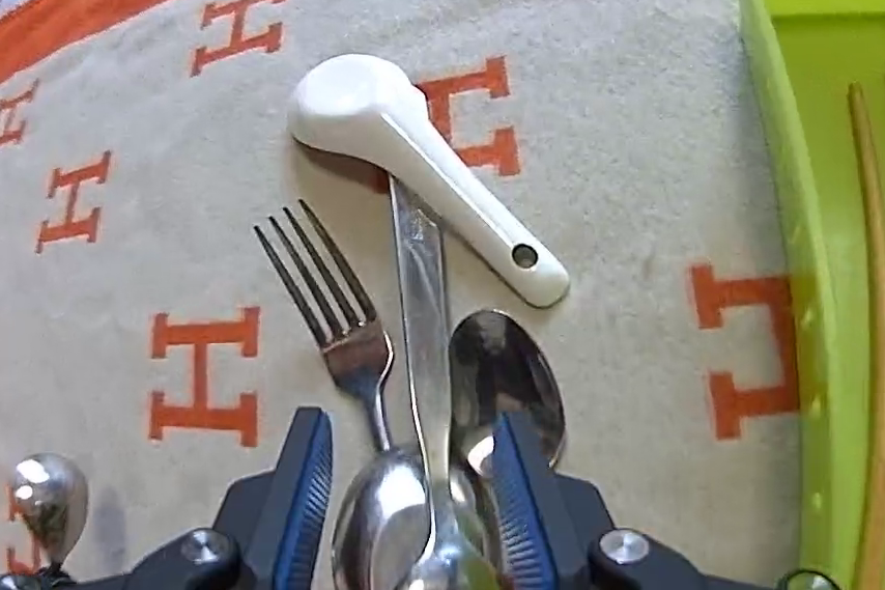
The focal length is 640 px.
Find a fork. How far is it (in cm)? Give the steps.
Position in the image: (353, 340)
Edges: (315, 339), (375, 308)
Span in the image = √((375 - 315)² + (339 - 308)²) = 68 px
True span ≈ 2.1 cm
Depth = focal length · true span / span in the image = 640 · 2.1 / 68 = 19.8 cm
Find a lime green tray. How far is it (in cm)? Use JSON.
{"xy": [843, 22], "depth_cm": 15.4}
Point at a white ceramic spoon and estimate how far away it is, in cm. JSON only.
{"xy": [359, 106], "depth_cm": 18.7}
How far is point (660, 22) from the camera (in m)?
0.181
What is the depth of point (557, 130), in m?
0.182
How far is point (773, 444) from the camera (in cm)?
13.1
